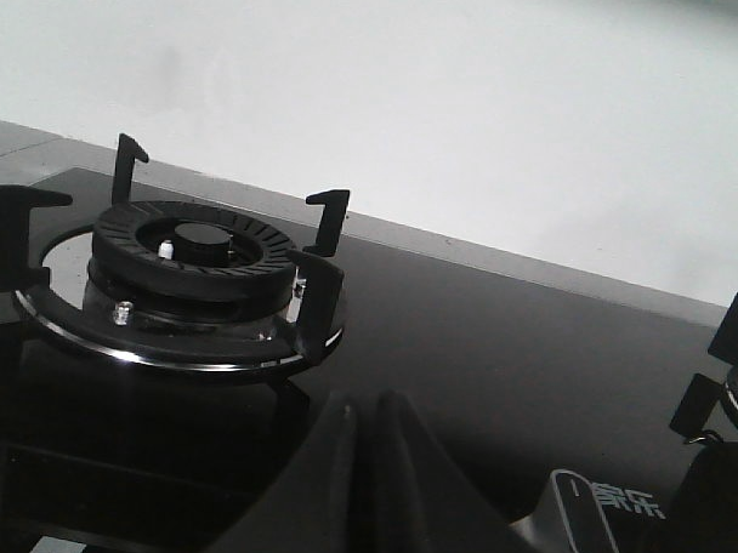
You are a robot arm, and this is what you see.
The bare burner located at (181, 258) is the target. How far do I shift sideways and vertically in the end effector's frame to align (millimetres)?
99 mm left / 39 mm down
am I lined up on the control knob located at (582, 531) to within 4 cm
no
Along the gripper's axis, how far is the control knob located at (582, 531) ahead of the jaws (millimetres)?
approx. 45 mm
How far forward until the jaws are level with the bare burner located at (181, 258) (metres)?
approx. 0.209 m
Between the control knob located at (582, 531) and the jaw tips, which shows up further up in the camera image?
the jaw tips
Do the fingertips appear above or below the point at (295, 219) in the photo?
below
